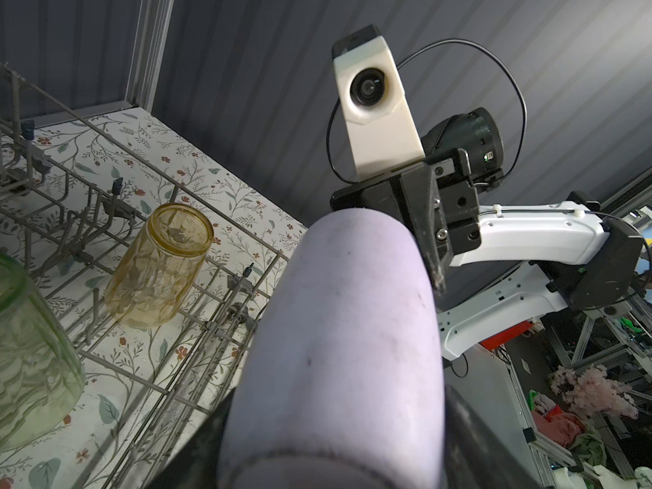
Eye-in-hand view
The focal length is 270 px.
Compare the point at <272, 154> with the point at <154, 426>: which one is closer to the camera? the point at <154, 426>
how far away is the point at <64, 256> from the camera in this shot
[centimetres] around 36.4 cm
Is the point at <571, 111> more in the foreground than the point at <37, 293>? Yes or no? no
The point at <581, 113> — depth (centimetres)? around 51.2 cm
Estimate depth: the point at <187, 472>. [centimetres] around 6.3 cm
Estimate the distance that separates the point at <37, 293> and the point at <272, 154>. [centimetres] around 54.6 cm
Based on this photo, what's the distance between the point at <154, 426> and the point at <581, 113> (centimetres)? around 84.3 cm
